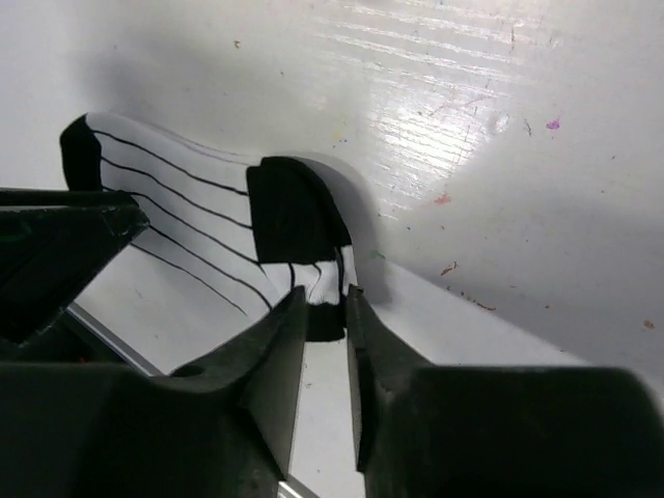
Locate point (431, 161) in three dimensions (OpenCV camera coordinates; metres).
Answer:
(0.031, -0.029, 0.140)

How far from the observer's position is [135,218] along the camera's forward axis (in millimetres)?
205

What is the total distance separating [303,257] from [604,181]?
11.1 cm

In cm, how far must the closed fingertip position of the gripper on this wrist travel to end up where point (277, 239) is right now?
4.4

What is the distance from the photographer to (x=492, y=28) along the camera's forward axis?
0.11 m

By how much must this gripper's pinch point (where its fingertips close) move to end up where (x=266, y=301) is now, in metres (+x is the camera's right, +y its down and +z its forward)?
(-0.033, 0.010, 0.064)

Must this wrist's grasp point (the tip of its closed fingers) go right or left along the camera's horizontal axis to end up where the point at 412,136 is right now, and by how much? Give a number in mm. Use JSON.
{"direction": "right", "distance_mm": 30}

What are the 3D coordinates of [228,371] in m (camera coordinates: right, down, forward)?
(-0.020, 0.023, 0.074)

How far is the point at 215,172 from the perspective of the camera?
0.19 meters

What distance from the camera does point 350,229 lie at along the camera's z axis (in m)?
0.17

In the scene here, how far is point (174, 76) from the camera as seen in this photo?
7.59 inches

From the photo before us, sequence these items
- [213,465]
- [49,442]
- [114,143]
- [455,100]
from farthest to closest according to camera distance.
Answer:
1. [114,143]
2. [455,100]
3. [213,465]
4. [49,442]

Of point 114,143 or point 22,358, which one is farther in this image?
point 22,358

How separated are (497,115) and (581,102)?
22 mm

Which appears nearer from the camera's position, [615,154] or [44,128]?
[615,154]

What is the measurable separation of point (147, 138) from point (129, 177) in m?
0.03

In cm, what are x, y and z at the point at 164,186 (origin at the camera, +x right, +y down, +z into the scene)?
(-9.5, -3.3, 22.1)

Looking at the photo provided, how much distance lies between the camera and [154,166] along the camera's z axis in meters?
0.22

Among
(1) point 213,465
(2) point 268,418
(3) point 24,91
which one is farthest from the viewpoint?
(3) point 24,91

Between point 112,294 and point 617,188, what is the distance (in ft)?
1.19

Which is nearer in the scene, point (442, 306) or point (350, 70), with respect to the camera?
point (350, 70)

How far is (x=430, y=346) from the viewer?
0.572 ft

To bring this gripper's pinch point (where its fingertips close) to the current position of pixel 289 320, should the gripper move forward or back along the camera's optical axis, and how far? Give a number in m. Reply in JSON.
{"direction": "back", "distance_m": 0.025}

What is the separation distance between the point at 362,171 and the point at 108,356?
14.42 inches

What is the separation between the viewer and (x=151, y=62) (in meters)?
0.20

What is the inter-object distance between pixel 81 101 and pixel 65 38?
0.113 feet

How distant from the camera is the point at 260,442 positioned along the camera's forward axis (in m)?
0.09
